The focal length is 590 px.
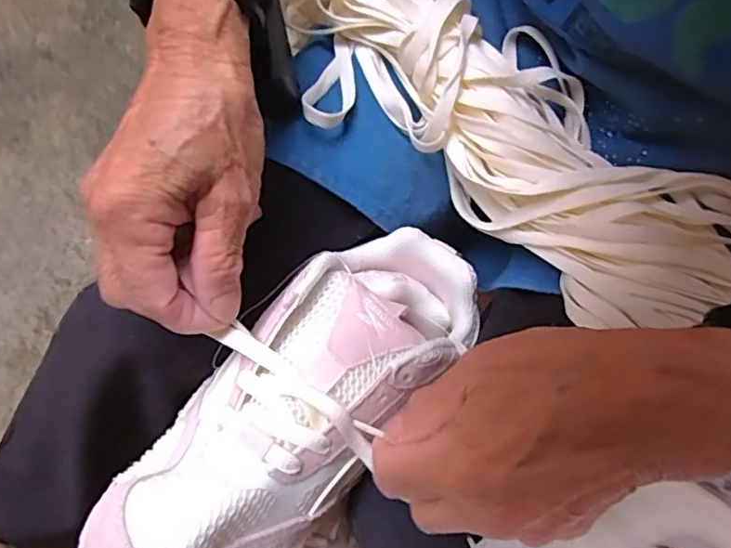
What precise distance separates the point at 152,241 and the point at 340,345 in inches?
3.77

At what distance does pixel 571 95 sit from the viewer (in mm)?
319

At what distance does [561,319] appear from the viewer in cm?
29.7

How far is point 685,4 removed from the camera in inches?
9.70

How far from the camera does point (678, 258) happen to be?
27.5 cm

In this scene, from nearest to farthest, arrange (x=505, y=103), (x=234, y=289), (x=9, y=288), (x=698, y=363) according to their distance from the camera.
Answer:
(x=698, y=363) < (x=234, y=289) < (x=505, y=103) < (x=9, y=288)

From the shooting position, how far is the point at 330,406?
0.264 m

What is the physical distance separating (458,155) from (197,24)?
5.75 inches

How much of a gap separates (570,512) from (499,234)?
15.8cm

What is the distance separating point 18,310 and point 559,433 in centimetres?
71.7

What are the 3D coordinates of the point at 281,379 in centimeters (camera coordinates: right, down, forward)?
(-3.7, 4.8, 27.2)

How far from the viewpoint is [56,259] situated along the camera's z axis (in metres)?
0.744

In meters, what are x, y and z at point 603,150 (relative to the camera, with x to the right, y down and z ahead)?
(0.137, -0.071, 0.326)

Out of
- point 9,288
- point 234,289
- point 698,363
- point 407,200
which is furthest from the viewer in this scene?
point 9,288

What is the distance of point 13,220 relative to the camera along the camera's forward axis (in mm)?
769

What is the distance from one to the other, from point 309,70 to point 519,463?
0.818ft

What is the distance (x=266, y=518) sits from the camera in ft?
0.859

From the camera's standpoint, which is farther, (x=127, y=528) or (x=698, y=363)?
(x=127, y=528)

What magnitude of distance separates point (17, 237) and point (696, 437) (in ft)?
2.602

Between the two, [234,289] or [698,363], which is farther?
[234,289]

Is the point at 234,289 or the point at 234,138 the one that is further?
the point at 234,289

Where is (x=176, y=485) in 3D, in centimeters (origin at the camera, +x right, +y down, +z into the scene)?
(-7.9, 8.9, 25.5)

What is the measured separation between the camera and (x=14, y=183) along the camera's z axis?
786mm
